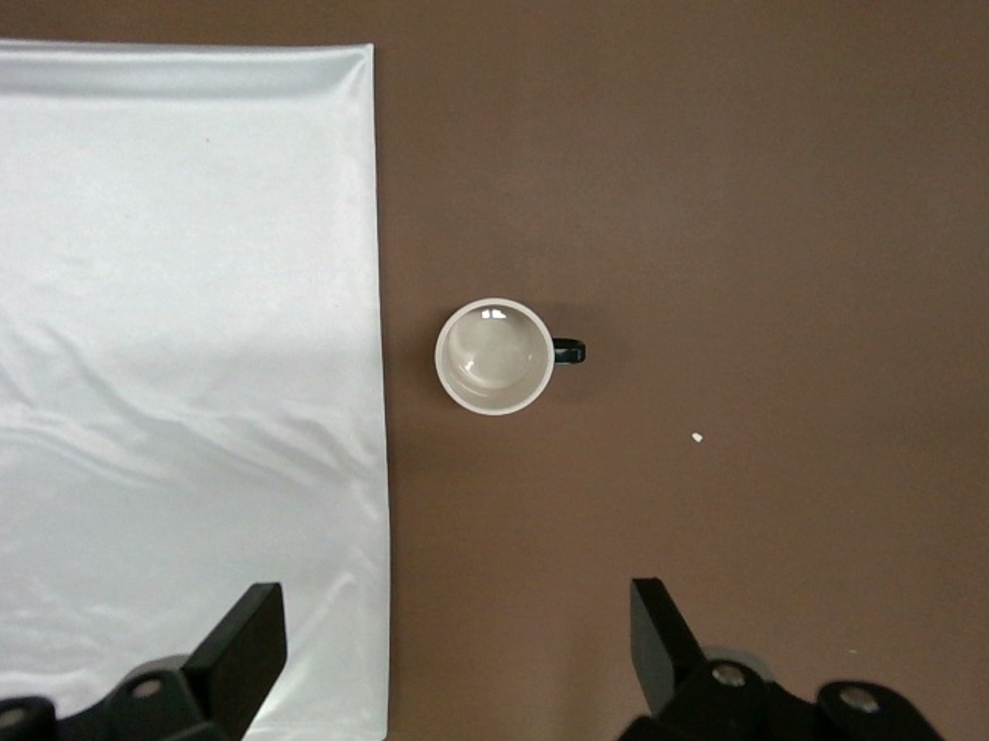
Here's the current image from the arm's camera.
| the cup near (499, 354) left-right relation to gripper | right |
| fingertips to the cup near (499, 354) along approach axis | 40.5 cm |
